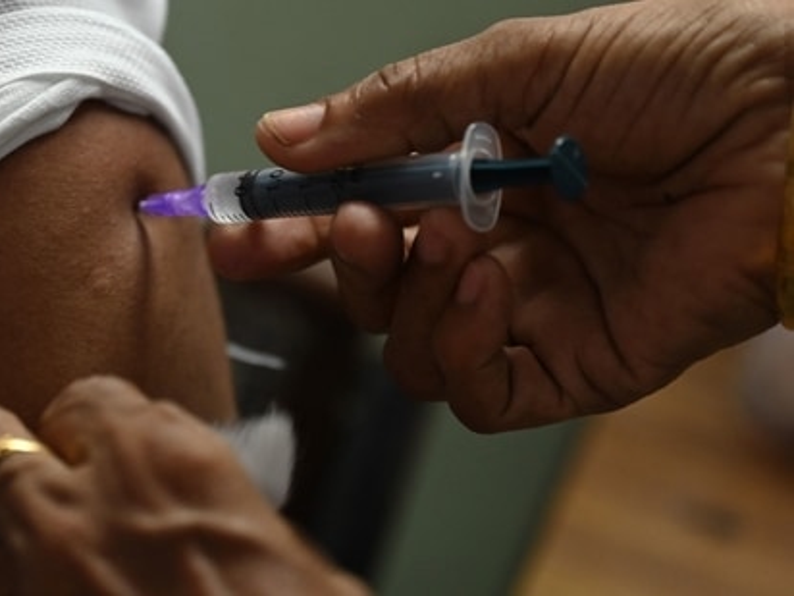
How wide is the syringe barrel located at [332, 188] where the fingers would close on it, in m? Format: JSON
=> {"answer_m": 0.008}
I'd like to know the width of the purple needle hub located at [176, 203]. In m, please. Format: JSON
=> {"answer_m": 0.006}
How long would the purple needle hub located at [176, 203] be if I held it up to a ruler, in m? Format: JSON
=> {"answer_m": 0.014}
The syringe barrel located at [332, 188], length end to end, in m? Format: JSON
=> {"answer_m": 0.056}
